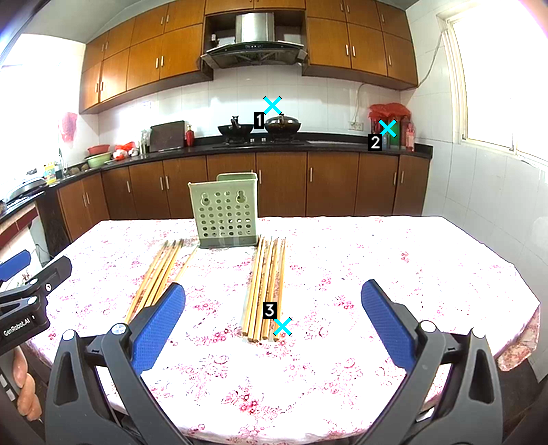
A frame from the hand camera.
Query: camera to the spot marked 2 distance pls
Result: Its depth is about 174.0 centimeters.
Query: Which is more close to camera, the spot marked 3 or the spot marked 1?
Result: That's the spot marked 3.
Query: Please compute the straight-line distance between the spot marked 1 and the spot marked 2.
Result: Looks like 116.9 centimeters.
